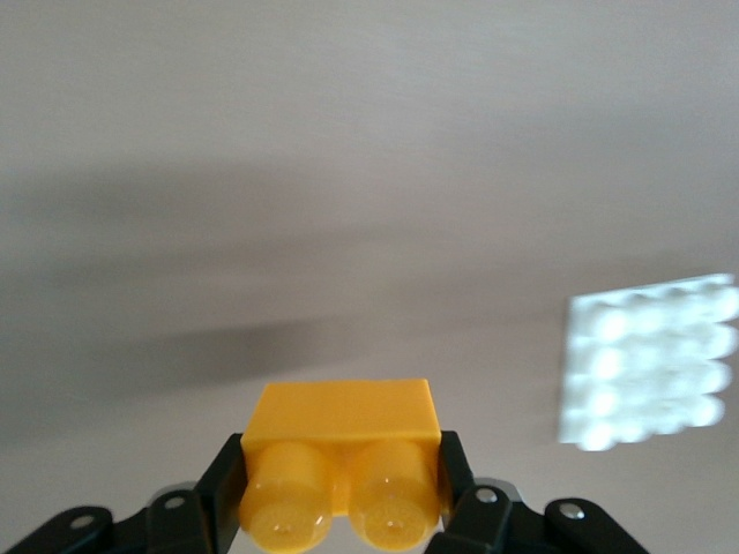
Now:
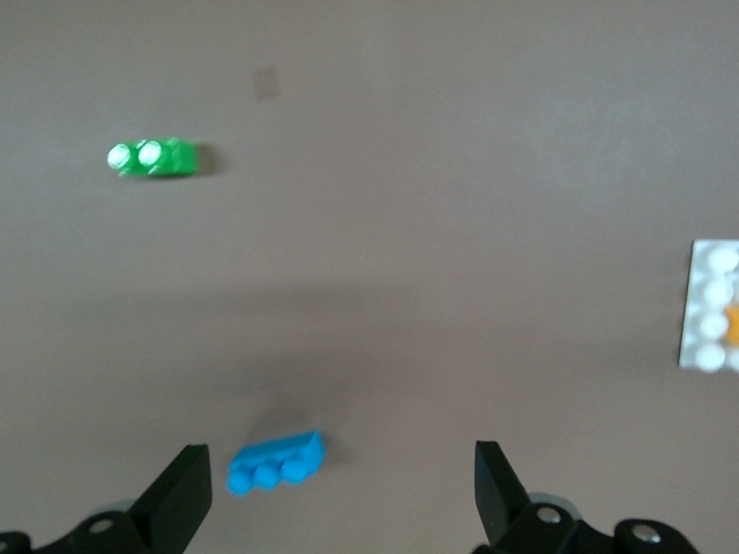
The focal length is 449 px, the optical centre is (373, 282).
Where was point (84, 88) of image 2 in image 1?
out of view
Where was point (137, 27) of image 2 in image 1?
out of view
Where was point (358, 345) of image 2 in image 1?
hidden
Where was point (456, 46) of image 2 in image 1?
[172, 17]
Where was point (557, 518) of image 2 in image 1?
on the gripper
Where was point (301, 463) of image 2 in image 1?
out of view
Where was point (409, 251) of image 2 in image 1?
[156, 373]
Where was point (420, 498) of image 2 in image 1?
out of view
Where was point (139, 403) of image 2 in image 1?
out of view
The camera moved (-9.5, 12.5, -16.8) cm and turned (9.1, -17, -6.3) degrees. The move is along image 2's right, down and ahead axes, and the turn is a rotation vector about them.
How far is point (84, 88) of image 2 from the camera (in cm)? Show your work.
In image 1: out of view, so can't triangulate
Depth by eye ≈ 47.1 cm
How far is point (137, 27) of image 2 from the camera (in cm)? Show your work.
In image 1: out of view, so can't triangulate
Depth by eye ≈ 45.3 cm
